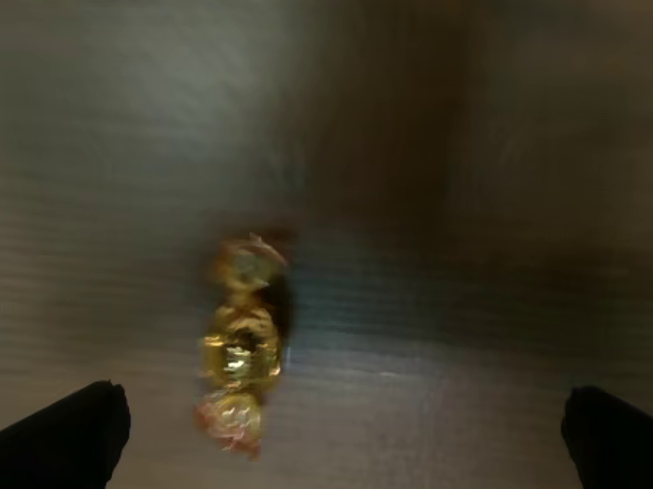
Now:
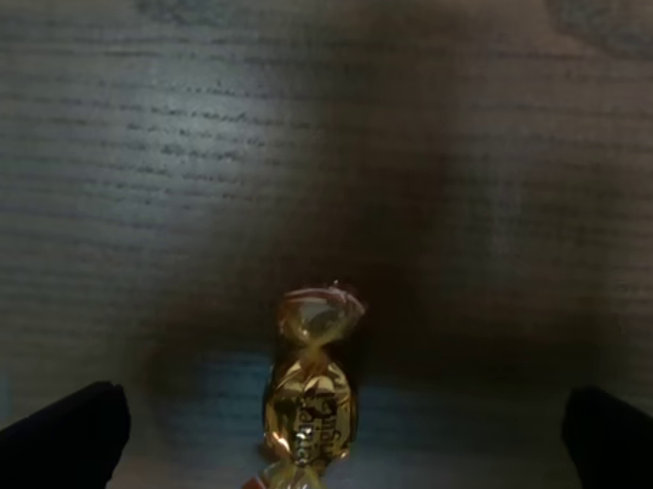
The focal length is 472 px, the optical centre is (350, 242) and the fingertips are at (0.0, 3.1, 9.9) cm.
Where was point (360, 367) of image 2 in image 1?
[294, 304]
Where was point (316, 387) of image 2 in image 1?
[245, 328]
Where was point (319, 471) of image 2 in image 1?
[254, 396]
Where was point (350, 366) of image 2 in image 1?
[282, 309]
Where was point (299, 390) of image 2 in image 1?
[230, 330]
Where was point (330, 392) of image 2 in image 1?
[256, 332]
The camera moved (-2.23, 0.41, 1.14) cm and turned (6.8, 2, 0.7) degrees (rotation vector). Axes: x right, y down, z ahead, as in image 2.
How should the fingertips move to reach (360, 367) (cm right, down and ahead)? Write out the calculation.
Match in image 1: (294, 304)
Lens distortion: small
With the camera's turn undone = (294, 304) rotated by (-6.8, -2, -0.7) degrees = (277, 363)
Disparity in x = 277 - 360 = -83 px
Pixels from centre = 277 - 350 = -73 px
Depth = (focal length * move right - pixels from centre * move ahead) / disparity = (472 * (-2.23) - (-73) * 1.14) / (-83) = (-1052.56 - (-83.22)) / (-83) = -969.34 / (-83) = 11.7 cm
Right of the camera = (x - centre x) * depth / focal length = (360 - 350) * 11.7 / 472 = 0.2 cm
Down from the camera = (y - centre y) * depth / focal length = (367 - 242) * 11.7 / 472 = 3.1 cm
Offset = (right, down, depth) - fingertips = (0.2, 3.1, 11.7) - (0.0, 3.1, 9.9) = (0.2, 0.0, 1.8) cm
Would closing now pinch that exact spot? no
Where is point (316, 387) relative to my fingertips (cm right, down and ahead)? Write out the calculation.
Match in image 1: (245, 328)
Lens distortion: small
With the camera's turn undone = (245, 328) rotated by (-6.8, -2, -0.7) degrees = (226, 390)
Disparity in x = 226 - 316 = -90 px
Pixels from centre = 226 - 350 = -124 px
Depth = (focal length * move right - pixels from centre * move ahead) / disparity = (472 * (-2.23) - (-124) * 1.14) / (-90) = (-1052.56 - (-141.36)) / (-90) = -911.2 / (-90) = 10.1 cm
Right of the camera = (x - centre x) * depth / focal length = (316 - 350) * 10.1 / 472 = -0.7 cm
Down from the camera = (y - centre y) * depth / focal length = (387 - 242) * 10.1 / 472 = 3.1 cm
Offset = (right, down, depth) - fingertips = (-0.7, 3.1, 10.1) - (0.0, 3.1, 9.9) = (-0.7, 0.0, 0.2) cm
Would closing now pinch that exact spot? yes
